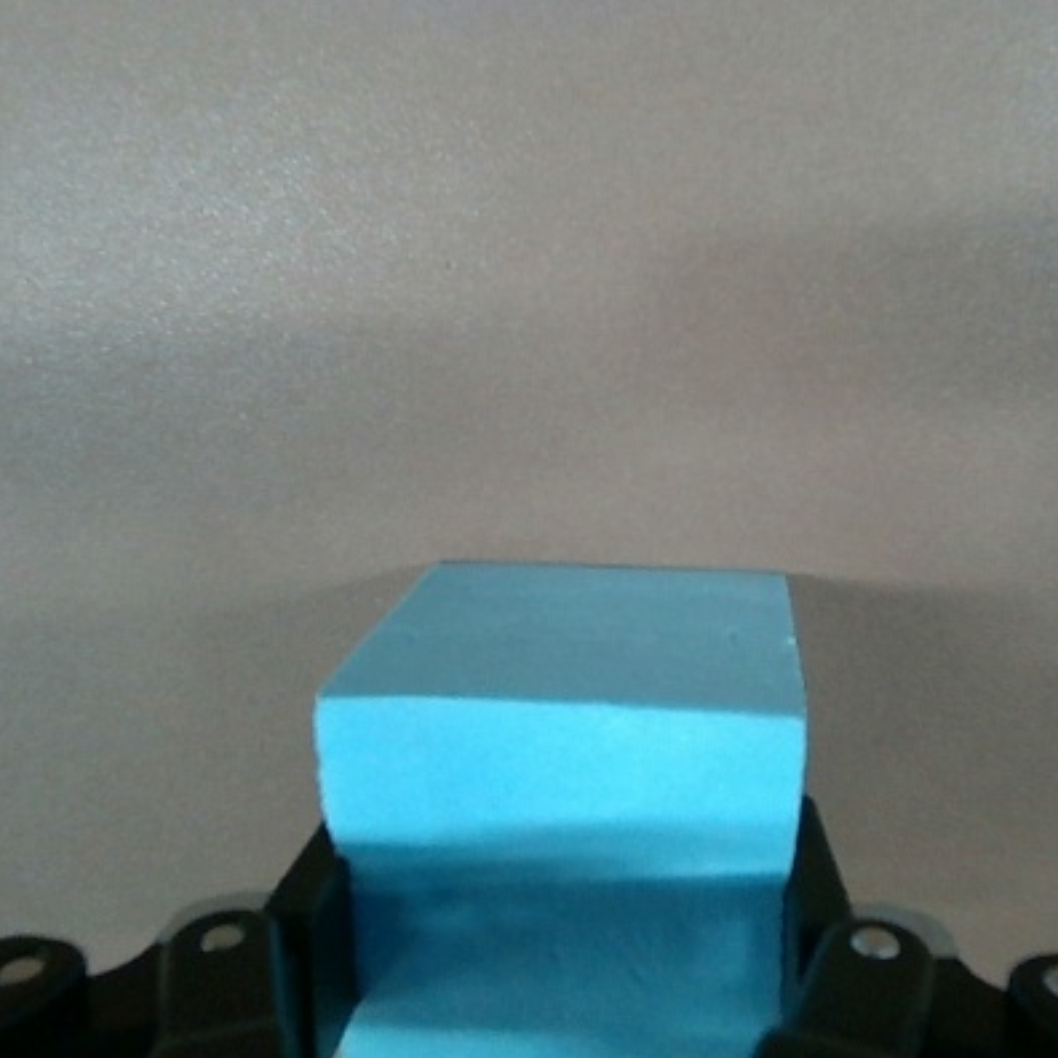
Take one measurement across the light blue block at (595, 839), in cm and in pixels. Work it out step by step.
True size ≈ 5.9 cm
Edge pixels: (332, 834), (792, 843)
Apparent size = sqrt((792 - 332)^2 + (843 - 834)^2) = 460 px
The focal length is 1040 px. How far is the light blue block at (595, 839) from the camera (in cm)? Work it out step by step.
Distance = focal length * true size / apparent size = 1040 * 5.9 / 460 = 13.3 cm
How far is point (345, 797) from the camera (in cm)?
13.1
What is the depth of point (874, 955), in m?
0.112
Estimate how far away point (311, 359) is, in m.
0.176
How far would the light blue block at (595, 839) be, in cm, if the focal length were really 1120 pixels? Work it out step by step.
Distance = focal length * true size / apparent size = 1120 * 5.9 / 460 = 14.4 cm
